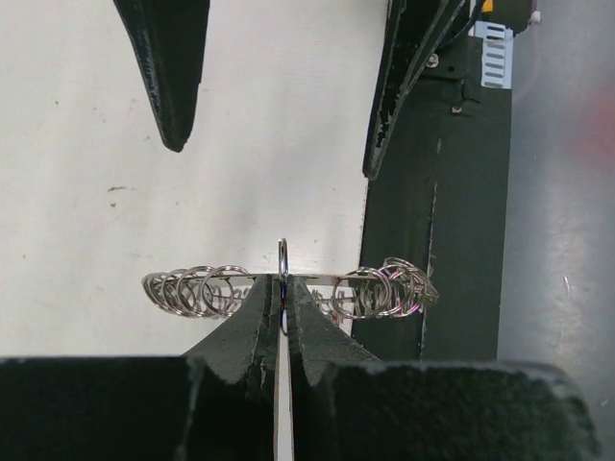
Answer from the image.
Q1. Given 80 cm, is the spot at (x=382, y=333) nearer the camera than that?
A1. yes

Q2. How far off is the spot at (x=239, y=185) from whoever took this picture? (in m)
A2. 0.362 m

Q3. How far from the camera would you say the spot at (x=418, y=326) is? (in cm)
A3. 35.4 cm

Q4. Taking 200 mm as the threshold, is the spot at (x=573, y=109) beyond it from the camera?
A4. yes

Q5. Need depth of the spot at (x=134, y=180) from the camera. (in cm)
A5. 35.8 cm

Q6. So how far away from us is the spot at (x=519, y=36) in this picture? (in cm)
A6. 42.3 cm

